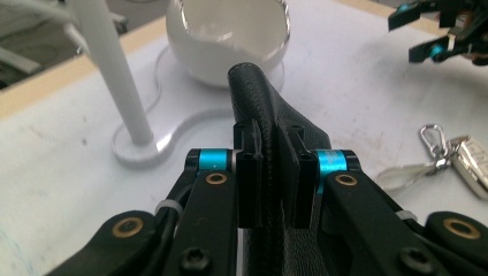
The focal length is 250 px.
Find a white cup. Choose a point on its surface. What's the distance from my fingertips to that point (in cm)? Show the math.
Where the fingertips would meet: pixel (265, 154), depth: about 11.4 cm
White cup: pixel (226, 32), depth: about 28.4 cm
Ahead = object depth - fingertip depth = 28.4 - 11.4 = 17.0 cm
Right of the fingertips: about -3.0 cm
Down from the fingertips: about -12.7 cm
Distance = sqrt(ahead^2 + right^2 + down^2) = sqrt(17.0^2 + (-3.0)^2 + (-12.7)^2) = 21.4 cm
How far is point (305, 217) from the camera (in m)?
0.087
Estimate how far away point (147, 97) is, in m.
0.292
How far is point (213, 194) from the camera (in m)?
0.067
